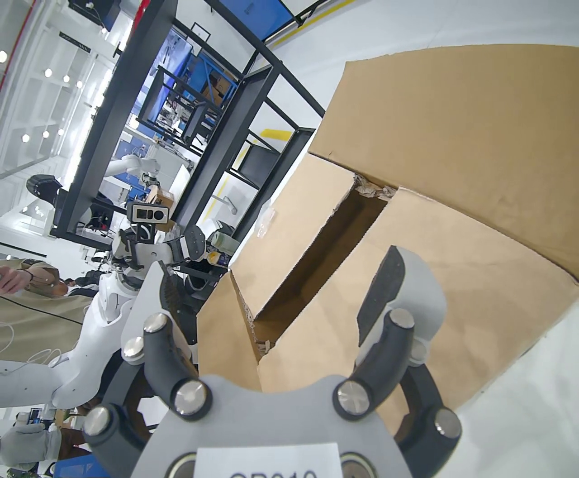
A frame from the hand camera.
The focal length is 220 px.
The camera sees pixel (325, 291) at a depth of 8.4 in.
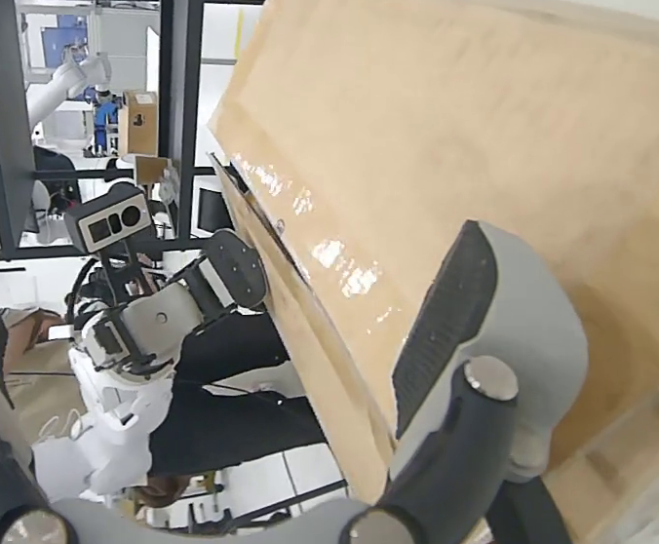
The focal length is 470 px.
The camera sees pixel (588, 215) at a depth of 4.4 in.
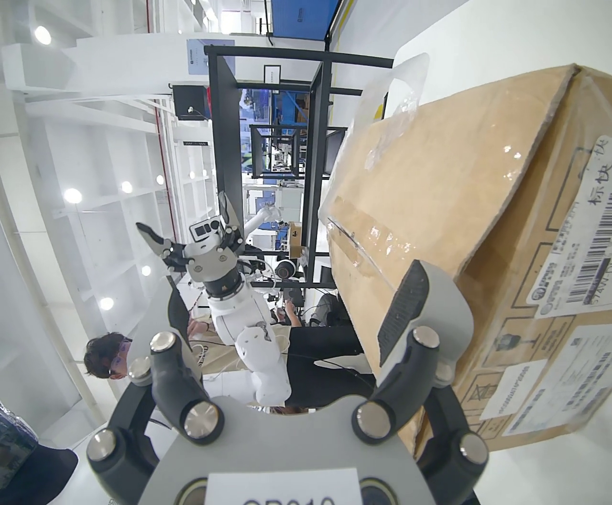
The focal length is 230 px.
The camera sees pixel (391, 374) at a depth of 2.6 in.
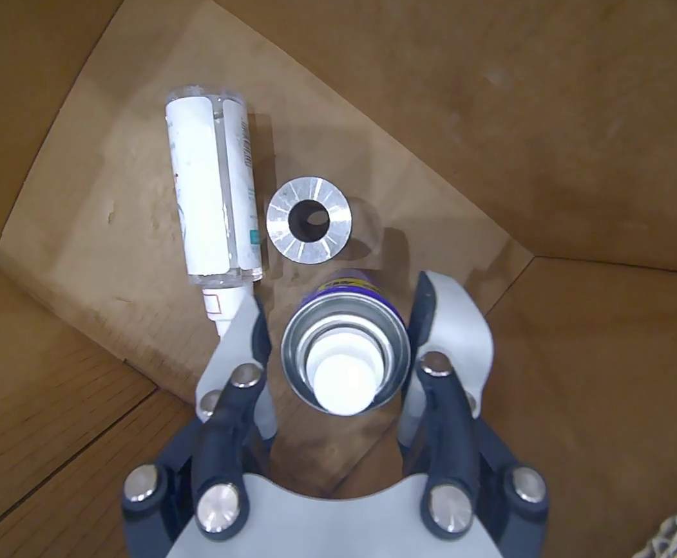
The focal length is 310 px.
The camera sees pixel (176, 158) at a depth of 6.0 in.
